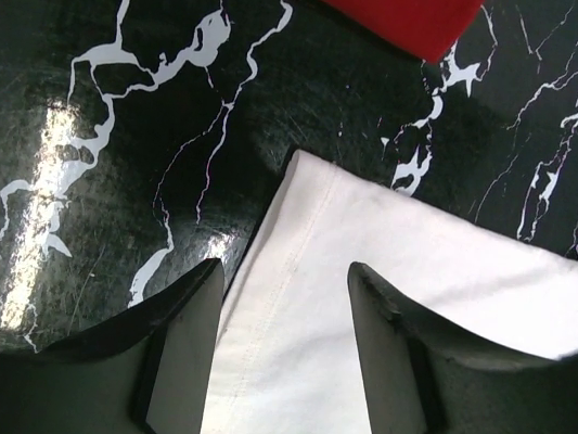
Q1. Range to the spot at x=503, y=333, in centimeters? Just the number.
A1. 25.5

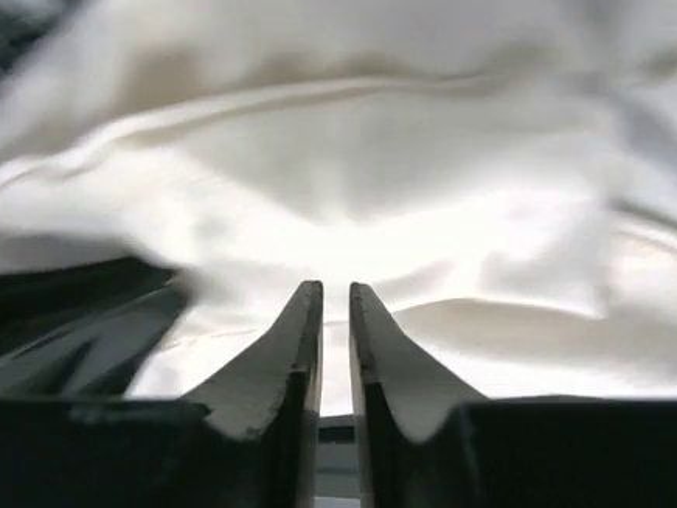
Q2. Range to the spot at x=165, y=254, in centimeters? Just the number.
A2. 20.9

